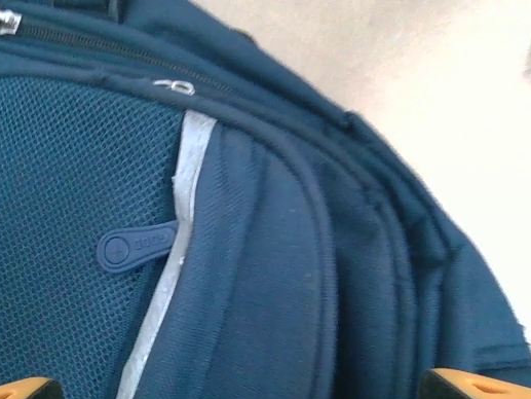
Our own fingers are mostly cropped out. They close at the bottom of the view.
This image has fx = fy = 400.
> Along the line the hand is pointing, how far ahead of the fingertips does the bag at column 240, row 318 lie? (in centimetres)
About 1.8 centimeters.
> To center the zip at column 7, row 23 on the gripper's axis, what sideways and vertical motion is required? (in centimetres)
Left by 9.3 centimeters and up by 8.2 centimeters.
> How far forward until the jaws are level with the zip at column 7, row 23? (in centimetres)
About 11.3 centimeters.
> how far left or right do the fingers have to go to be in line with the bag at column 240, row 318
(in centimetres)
Right by 0.1 centimeters.
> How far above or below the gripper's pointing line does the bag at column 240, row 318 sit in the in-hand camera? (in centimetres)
Up by 0.8 centimeters.
